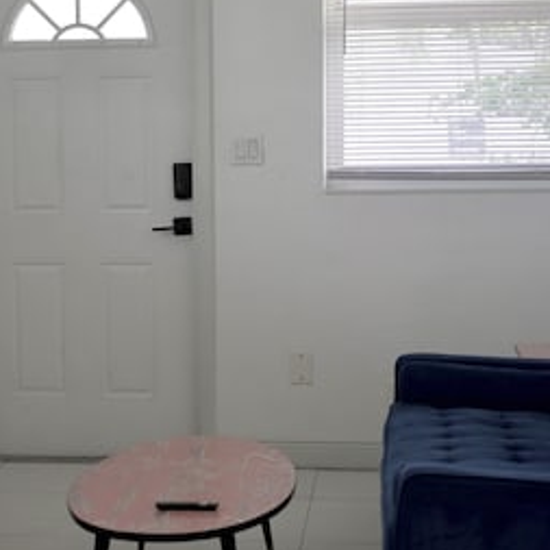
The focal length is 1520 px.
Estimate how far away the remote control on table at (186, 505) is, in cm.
379.3
